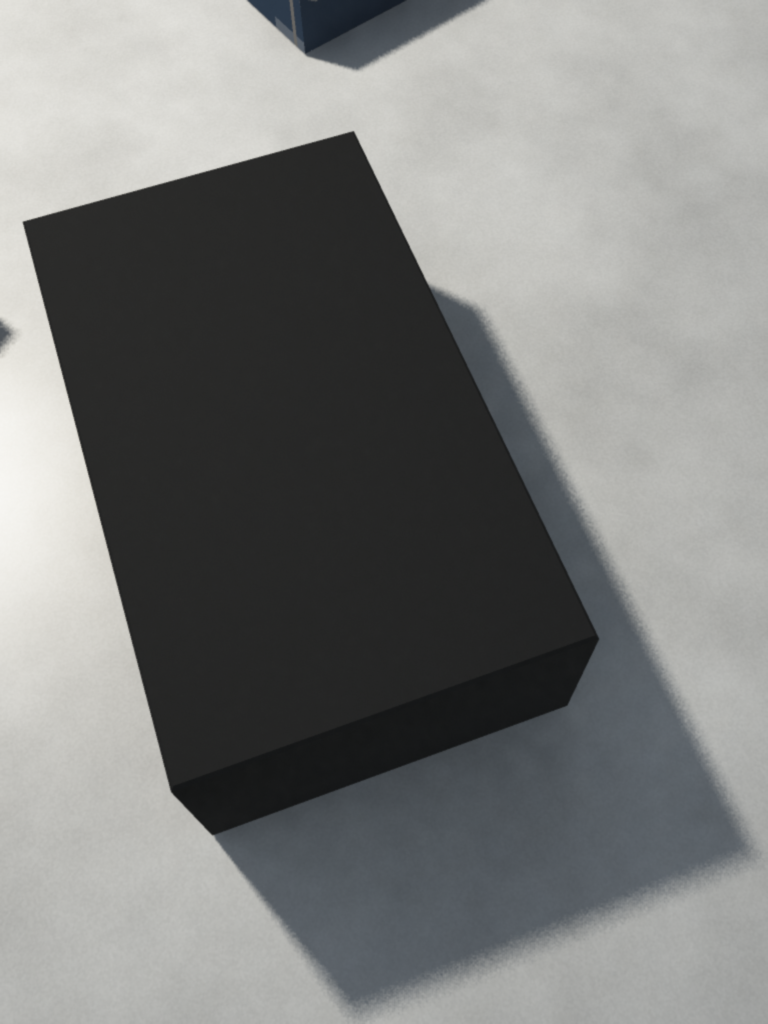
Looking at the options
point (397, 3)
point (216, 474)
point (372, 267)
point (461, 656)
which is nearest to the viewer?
point (461, 656)

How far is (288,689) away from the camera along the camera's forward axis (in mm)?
207

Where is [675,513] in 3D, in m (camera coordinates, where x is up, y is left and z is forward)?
(0.000, -0.079, 0.278)

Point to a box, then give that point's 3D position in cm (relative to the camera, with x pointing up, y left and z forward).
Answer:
[298, 484], at (0.6, 1.9, 22.8)

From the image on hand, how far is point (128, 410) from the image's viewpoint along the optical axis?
0.781 ft

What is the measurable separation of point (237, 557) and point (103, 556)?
7.0 centimetres

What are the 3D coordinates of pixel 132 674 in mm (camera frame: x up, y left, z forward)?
(-41, 64, 260)

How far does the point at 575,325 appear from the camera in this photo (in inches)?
12.10

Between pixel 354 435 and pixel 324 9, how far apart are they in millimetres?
196

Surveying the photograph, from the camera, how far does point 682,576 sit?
0.270 meters

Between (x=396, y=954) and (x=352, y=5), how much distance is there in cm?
30.5

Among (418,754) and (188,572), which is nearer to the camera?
(188,572)

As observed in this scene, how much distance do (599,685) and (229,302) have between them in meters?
0.132

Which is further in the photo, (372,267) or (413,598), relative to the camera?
(372,267)

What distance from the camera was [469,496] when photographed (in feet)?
0.742

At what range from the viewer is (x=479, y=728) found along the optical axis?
0.242m

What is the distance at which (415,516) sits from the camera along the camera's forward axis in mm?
224

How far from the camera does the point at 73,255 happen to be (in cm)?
26.0
